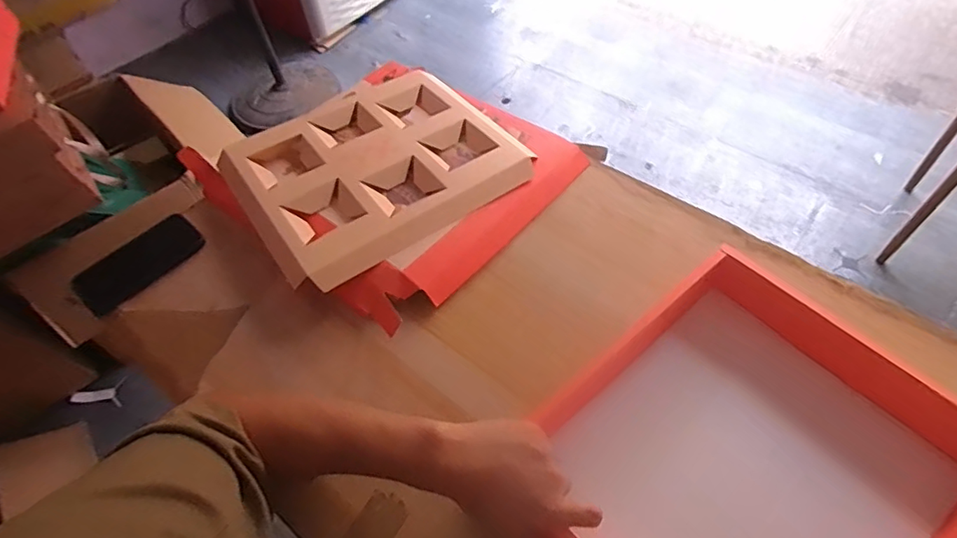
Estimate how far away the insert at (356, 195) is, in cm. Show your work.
Edges: (273, 258), (512, 135)
Real size: about 39.1 cm
Size in the image = sqrt((512 - 273)^2 + (258 - 135)^2) = 269 px
Focal length: about 540 px
Distance = focal length * real size / size in the image = 540 * 39.1 / 269 = 78.5 cm
